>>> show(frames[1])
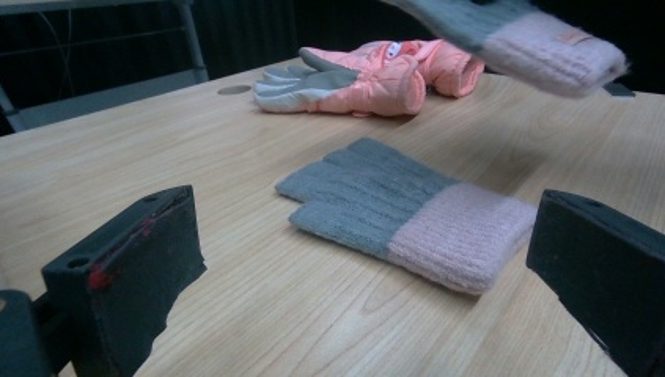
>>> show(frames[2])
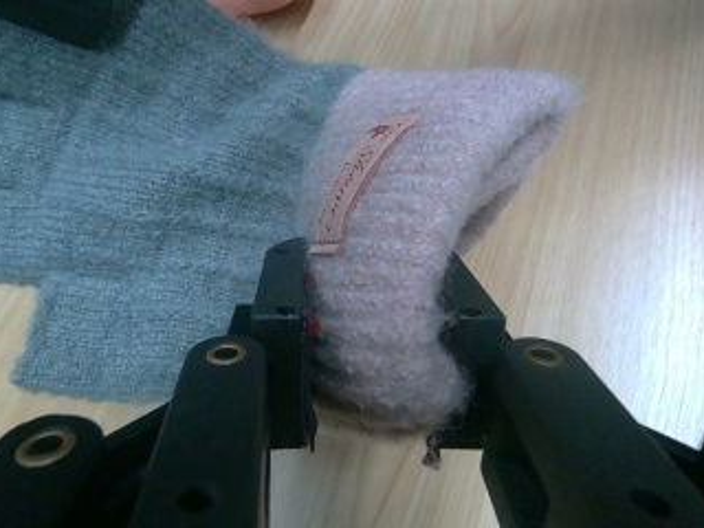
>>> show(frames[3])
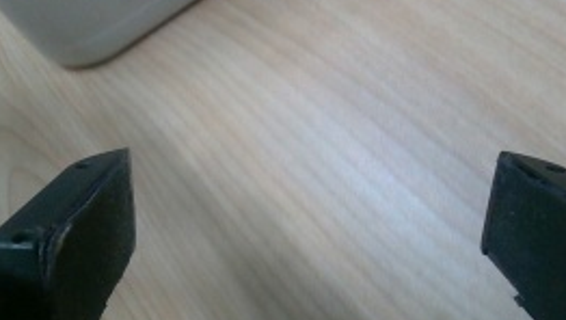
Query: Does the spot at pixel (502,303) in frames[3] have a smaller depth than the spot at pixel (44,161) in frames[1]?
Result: yes
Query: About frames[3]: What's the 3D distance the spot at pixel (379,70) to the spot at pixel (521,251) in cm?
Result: around 10.6 cm
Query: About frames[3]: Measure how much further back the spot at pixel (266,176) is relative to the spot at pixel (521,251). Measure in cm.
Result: around 7.8 cm
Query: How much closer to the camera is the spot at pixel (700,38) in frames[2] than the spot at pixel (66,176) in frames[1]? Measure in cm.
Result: 7.9 cm
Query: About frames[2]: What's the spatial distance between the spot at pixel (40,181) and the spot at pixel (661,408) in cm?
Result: around 19.3 cm
